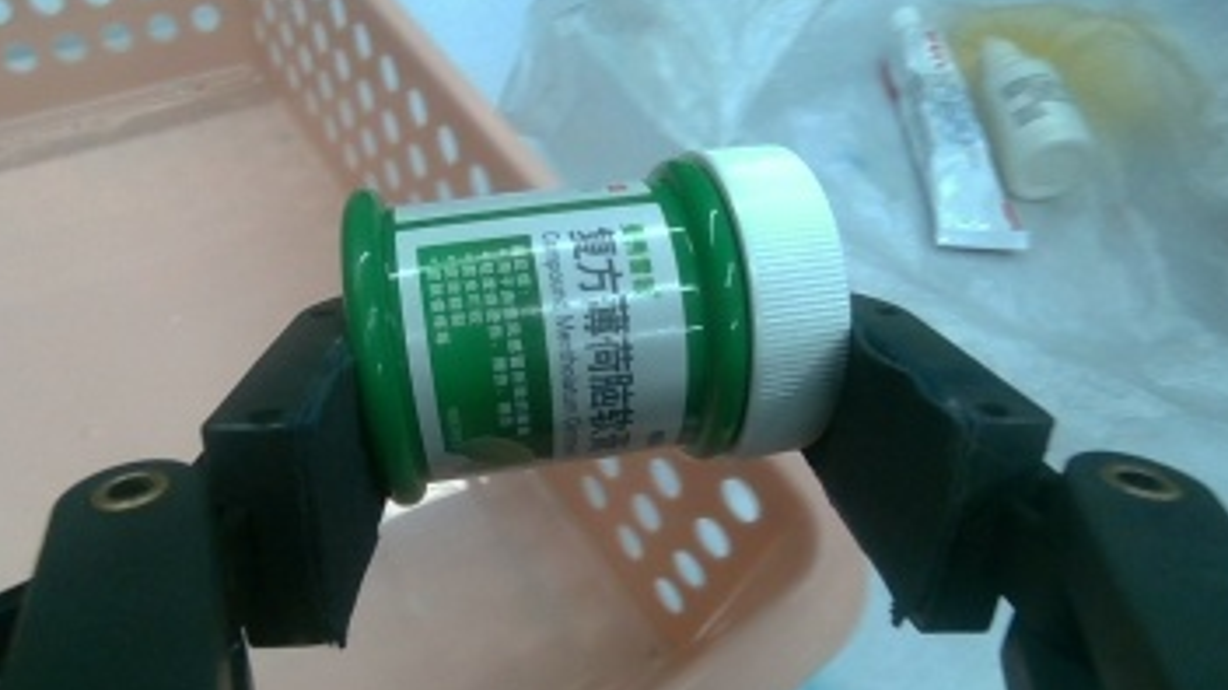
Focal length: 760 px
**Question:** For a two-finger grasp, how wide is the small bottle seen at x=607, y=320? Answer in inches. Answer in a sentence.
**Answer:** The width of the small bottle seen at x=607, y=320 is 1.2 in.

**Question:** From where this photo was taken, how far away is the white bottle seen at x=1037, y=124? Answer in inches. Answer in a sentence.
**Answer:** Seen from the camera, the white bottle seen at x=1037, y=124 lies at a depth of 11.1 in.

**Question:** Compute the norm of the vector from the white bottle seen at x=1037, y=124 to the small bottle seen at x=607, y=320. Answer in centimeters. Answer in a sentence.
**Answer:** A string stretched from the white bottle seen at x=1037, y=124 to the small bottle seen at x=607, y=320 would measure 27.9 cm.

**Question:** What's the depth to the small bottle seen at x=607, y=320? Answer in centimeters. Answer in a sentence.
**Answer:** Relative to the camera, the small bottle seen at x=607, y=320 sits at a depth of 8.5 cm.

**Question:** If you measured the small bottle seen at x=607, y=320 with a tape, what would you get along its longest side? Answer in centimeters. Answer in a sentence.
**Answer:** Measured end to end, the small bottle seen at x=607, y=320 is approximately 5.5 cm.

